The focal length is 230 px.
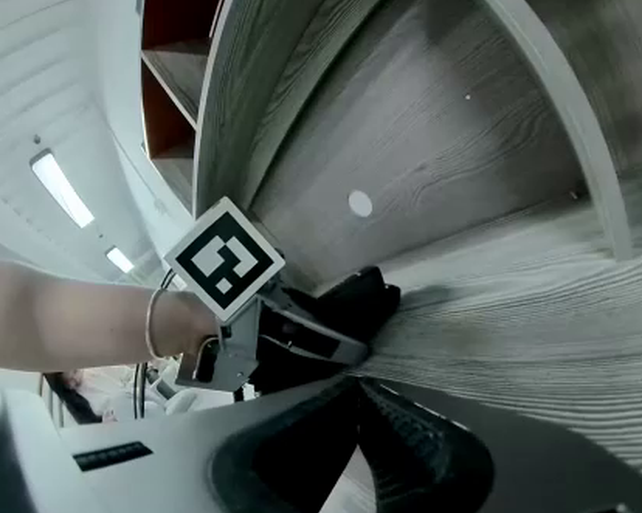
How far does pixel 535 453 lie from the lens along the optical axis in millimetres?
63

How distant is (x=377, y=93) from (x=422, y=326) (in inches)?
10.19

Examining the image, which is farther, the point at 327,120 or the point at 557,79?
the point at 327,120

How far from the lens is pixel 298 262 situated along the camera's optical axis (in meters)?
0.621

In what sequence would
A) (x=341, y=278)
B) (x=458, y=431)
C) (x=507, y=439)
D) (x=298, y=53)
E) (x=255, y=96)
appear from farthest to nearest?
(x=341, y=278)
(x=255, y=96)
(x=298, y=53)
(x=507, y=439)
(x=458, y=431)

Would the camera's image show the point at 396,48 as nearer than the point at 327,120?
Yes

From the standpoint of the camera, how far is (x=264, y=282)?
0.169 meters

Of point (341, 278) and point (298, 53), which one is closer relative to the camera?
point (298, 53)

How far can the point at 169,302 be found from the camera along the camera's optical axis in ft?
0.647

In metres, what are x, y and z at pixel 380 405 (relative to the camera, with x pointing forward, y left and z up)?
(0.084, -0.023, -0.062)

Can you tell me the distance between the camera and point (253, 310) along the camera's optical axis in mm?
172

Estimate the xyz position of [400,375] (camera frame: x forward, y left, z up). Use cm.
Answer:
(15.5, -5.7, -9.0)

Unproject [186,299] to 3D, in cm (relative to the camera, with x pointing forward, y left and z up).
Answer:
(19.9, 12.0, -3.7)

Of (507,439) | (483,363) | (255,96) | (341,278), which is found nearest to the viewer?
(507,439)

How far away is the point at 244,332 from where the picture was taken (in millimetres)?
173

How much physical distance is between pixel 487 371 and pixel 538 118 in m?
0.225

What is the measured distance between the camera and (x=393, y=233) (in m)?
0.356

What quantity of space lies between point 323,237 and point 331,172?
153 mm

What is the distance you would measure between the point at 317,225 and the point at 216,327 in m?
0.314

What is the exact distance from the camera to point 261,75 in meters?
0.254

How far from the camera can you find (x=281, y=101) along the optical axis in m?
0.306

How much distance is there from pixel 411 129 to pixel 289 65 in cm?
17.9

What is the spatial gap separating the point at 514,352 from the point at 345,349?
133mm
